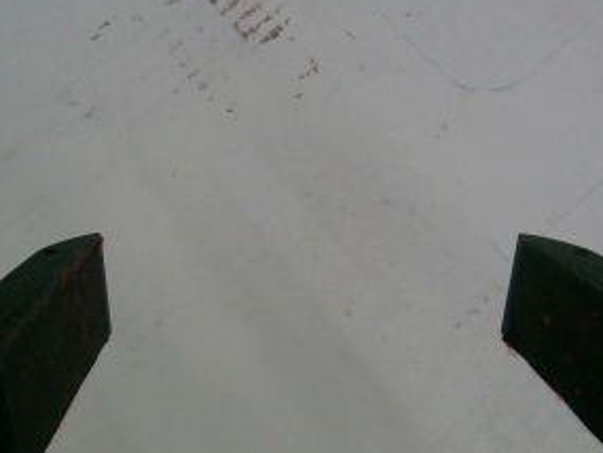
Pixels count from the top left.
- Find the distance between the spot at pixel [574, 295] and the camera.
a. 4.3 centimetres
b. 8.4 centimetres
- b
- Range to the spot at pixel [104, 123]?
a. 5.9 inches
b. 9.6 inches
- b
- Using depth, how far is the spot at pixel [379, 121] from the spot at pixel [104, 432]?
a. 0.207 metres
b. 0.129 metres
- a
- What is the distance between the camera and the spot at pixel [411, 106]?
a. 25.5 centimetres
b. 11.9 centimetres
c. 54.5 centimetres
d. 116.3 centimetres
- a
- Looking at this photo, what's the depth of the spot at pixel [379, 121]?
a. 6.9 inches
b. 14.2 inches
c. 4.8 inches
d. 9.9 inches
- d
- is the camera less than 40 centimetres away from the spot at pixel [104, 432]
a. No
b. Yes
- b
